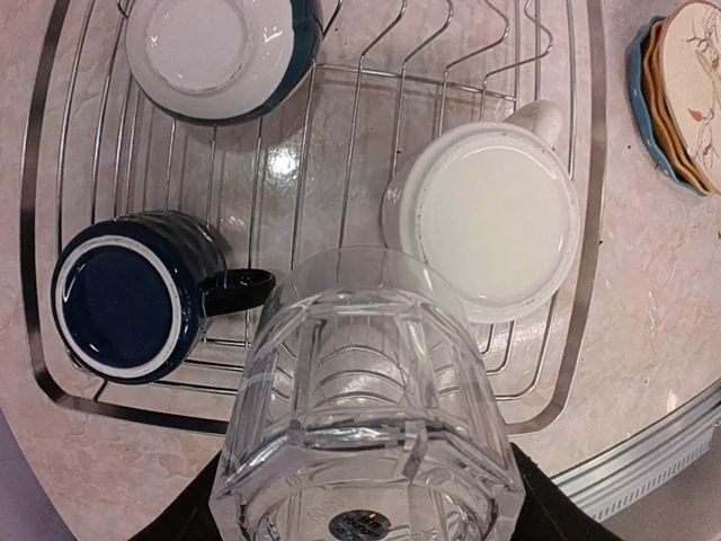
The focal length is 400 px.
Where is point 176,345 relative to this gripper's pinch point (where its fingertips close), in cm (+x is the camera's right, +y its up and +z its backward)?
(-8.8, 1.6, -7.6)

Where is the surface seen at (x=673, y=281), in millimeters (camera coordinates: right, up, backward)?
(336, -11, -339)

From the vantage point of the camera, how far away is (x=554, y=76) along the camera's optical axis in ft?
0.939

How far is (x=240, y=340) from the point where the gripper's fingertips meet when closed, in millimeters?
215

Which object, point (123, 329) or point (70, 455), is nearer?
point (123, 329)

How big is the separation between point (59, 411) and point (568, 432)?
49.5 cm

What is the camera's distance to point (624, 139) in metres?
0.304

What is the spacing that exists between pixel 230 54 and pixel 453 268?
5.70 inches

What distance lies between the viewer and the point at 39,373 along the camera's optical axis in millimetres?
268

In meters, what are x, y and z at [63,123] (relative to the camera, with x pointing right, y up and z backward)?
(-0.237, 0.117, -0.239)

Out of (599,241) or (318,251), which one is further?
(599,241)

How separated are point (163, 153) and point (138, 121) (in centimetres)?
3.5

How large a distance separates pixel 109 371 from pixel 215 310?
6.5 cm

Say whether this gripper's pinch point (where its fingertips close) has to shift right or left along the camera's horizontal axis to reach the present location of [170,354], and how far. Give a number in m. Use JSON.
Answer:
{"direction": "left", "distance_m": 0.091}

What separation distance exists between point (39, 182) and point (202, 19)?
0.215 metres

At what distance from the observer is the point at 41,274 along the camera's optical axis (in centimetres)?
25.5

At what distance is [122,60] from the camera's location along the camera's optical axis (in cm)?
23.9

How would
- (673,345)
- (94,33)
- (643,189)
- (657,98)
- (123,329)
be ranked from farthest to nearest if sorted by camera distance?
(673,345) → (643,189) → (657,98) → (94,33) → (123,329)

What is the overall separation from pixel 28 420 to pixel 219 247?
0.275 metres

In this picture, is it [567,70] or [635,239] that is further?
[635,239]

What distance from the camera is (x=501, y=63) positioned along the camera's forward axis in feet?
0.916

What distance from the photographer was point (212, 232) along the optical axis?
0.890ft

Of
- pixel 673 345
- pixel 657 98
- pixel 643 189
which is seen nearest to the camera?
pixel 657 98

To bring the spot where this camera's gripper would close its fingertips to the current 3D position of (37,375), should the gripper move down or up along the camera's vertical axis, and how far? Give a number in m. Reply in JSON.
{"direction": "down", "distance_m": 0.044}

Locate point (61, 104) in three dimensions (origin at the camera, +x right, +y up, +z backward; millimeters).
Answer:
(-241, 134, -236)

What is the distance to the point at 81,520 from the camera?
0.970 ft

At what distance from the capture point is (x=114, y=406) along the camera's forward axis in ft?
0.926
